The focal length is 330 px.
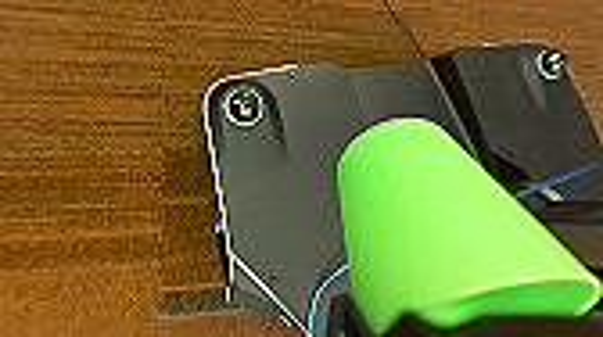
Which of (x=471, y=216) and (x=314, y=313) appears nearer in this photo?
(x=471, y=216)

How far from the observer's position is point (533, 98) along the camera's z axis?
1.845 feet

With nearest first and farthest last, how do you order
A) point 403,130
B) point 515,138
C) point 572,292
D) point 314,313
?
point 572,292 < point 403,130 < point 314,313 < point 515,138

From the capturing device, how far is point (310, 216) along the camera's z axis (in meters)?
0.431

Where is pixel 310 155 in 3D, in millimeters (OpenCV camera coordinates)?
(13, -18, 457)

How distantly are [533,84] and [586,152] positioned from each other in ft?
0.483

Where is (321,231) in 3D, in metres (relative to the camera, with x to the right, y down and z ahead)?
(0.026, 0.082, 0.428)

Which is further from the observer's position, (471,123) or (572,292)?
(471,123)

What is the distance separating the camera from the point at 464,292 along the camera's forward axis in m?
0.086

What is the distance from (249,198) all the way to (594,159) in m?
0.583

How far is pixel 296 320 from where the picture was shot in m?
0.389

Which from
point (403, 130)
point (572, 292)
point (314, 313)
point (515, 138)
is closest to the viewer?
point (572, 292)

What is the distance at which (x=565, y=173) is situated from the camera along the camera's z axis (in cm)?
53.0

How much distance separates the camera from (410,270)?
0.336 feet

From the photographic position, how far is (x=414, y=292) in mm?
97

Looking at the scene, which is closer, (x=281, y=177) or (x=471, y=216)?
(x=471, y=216)

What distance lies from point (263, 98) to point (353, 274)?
0.372 meters

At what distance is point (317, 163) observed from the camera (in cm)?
45.6

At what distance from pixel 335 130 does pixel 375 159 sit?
0.336m

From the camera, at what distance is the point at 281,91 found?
18.76 inches

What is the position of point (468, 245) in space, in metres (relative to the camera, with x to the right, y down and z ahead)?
(0.049, 0.023, 0.096)

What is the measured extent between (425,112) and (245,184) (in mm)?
338

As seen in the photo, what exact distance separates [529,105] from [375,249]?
58.6 cm
